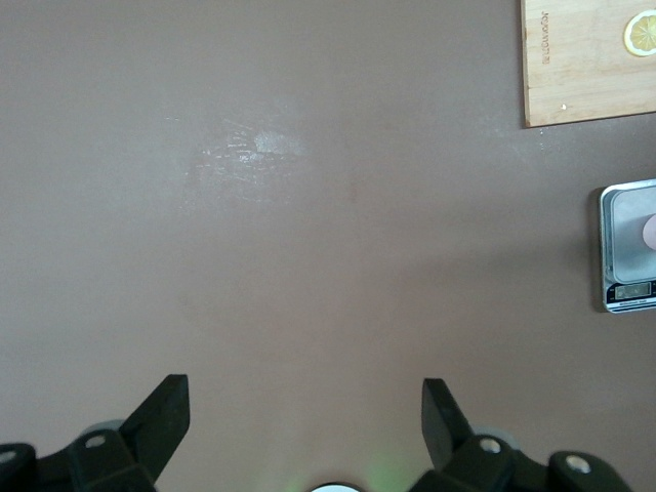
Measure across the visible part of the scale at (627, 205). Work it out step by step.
Physical span: about 20.2 cm
Opposite edges: (627, 183), (627, 311)
Span in the image = 311 - 183 = 128 px
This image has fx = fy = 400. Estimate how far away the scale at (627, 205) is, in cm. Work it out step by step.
Distance = focal length * physical span / span in the image = 400 * 20.2 / 128 = 63.1 cm
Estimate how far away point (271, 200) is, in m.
0.625
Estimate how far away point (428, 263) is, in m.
0.639
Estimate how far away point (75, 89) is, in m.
0.599
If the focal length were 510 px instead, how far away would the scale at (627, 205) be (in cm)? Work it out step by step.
Distance = focal length * physical span / span in the image = 510 * 20.2 / 128 = 80.5 cm
